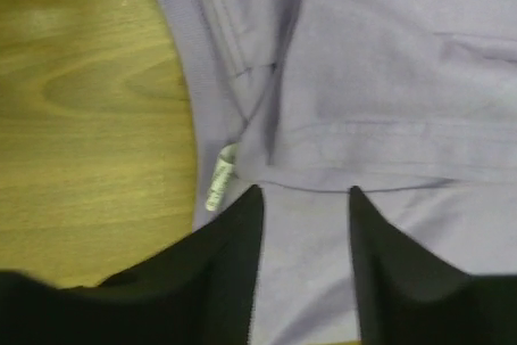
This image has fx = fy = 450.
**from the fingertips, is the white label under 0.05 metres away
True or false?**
False.

